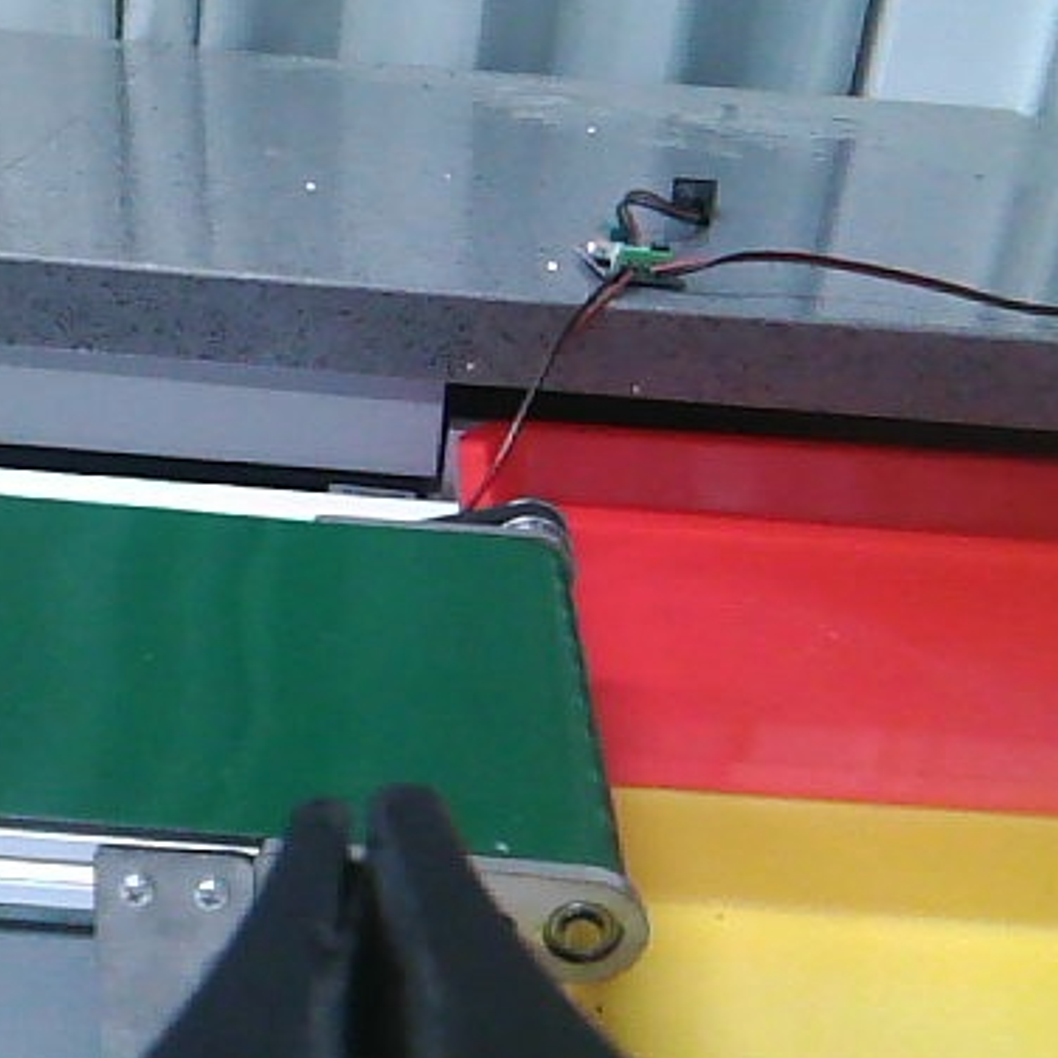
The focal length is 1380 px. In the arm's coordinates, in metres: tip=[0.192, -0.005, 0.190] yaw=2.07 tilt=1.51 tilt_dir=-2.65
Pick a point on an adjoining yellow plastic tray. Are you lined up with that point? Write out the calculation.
Adjoining yellow plastic tray: pixel (952, 1020)
Going straight down, the gripper lands: below the image
Offset right in the image: about 0.152 m
Offset up in the image: about 0.173 m
Image right, in the arm's axes = (cos(yaw), sin(yaw)) = (cos(2.07), sin(2.07)) = (-0.479, 0.878)
Image up, in the arm's axes = (-sin(yaw), cos(yaw)) = (-0.878, -0.479)
Move = offset right * image right + offset up * image up = 0.152 * (-0.479, 0.878) + 0.173 * (-0.878, -0.479) = (-0.225, 0.051) m
New position = tip + move = (0.192, -0.005) + (-0.225, 0.051) = (-0.033, 0.046) m
Length of the move = sqrt((-0.225)^2 + 0.051^2) = 0.231 m
Lined up (within 0.02 m)? 0.231 >= 0.02, so no
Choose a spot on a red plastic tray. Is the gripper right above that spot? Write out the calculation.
Red plastic tray: pixel (820, 620)
Going straight down, the gripper lands: below the image
Offset right in the image: about 0.181 m
Offset up in the image: about 0.374 m
Image right, in the arm's axes = (cos(yaw), sin(yaw)) = (cos(2.07), sin(2.07)) = (-0.479, 0.878)
Image up, in the arm's axes = (-sin(yaw), cos(yaw)) = (-0.878, -0.479)
Move = offset right * image right + offset up * image up = 0.181 * (-0.479, 0.878) + 0.374 * (-0.878, -0.479) = (-0.415, -0.020) m
New position = tip + move = (0.192, -0.005) + (-0.415, -0.020) = (-0.223, -0.025) m
Length of the move = sqrt((-0.415)^2 + (-0.020)^2) = 0.415 m
Lined up (within 0.02 m)? 0.415 >= 0.02, so no
